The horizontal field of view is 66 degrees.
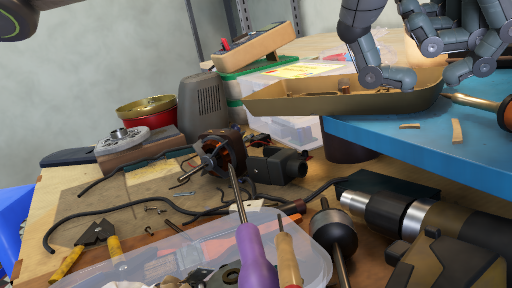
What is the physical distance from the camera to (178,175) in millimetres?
655

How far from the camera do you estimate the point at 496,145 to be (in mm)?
305

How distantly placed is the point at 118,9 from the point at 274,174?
7.730ft

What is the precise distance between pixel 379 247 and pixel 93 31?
2531 mm

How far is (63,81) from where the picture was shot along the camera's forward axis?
8.130 feet

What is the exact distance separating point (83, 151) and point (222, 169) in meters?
0.439

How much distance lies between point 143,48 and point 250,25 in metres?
1.052

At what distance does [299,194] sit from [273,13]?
188.7 centimetres

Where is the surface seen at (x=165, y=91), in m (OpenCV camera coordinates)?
(-0.626, -0.363, 2.751)

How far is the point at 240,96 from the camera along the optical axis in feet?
2.746

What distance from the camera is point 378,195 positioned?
36.8 cm

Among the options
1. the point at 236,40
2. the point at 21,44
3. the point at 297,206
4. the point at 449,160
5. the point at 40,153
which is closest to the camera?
the point at 449,160

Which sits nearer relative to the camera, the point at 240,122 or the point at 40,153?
the point at 240,122

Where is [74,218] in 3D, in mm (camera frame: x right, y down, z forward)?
(-262, 108, 574)

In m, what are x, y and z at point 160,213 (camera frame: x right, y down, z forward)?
(-0.128, 0.093, 0.533)

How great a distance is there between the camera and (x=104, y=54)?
2542mm

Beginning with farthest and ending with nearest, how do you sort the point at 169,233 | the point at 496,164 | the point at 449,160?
the point at 169,233, the point at 449,160, the point at 496,164

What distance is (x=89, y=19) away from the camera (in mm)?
2465

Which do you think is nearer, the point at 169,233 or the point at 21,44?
the point at 169,233

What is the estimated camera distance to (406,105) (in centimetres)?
40.8

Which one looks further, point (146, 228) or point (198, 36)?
point (198, 36)

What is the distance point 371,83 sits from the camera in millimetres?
322

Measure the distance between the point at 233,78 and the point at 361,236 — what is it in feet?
1.656
